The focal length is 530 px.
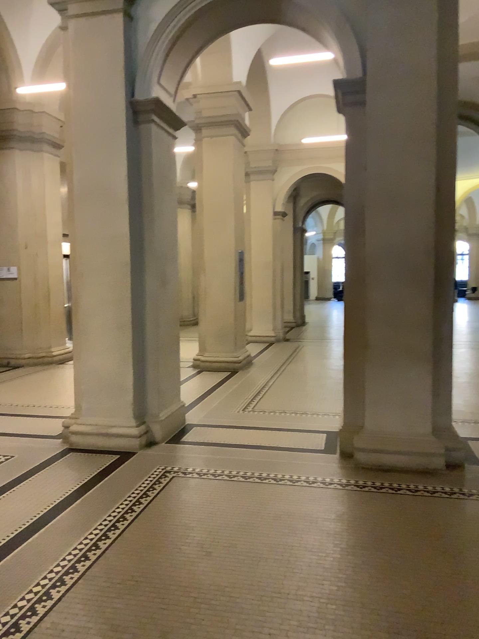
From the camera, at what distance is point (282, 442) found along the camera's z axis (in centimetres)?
487

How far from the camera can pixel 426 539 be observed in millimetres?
3125

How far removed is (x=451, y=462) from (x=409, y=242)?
180cm

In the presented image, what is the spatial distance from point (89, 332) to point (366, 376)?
2538 millimetres

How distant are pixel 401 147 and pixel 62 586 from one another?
3816 millimetres

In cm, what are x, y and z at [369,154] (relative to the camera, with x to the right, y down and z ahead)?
(106, -128, 430)

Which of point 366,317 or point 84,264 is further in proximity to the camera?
point 84,264

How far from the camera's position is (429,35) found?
13.5ft

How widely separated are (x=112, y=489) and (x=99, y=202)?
8.33ft

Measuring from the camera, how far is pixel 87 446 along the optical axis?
4.82 meters

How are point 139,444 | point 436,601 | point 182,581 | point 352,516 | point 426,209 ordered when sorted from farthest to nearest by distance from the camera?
point 139,444
point 426,209
point 352,516
point 182,581
point 436,601

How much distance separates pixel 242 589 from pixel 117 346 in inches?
109

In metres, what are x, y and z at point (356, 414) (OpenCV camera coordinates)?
(1.02, 0.88, 4.57)

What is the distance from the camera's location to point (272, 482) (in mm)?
4012

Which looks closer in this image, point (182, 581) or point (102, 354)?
point (182, 581)

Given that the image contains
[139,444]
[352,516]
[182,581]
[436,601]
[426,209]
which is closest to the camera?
[436,601]

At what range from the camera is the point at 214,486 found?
12.9 ft

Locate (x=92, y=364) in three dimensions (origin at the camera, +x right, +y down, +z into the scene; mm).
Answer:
(-1375, 488, 4980)

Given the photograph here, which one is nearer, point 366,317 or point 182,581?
point 182,581

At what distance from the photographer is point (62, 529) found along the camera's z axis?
3275 millimetres

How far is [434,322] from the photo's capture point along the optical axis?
4.39 m

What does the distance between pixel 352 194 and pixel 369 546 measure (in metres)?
2.70

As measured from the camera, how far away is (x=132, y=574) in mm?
2785
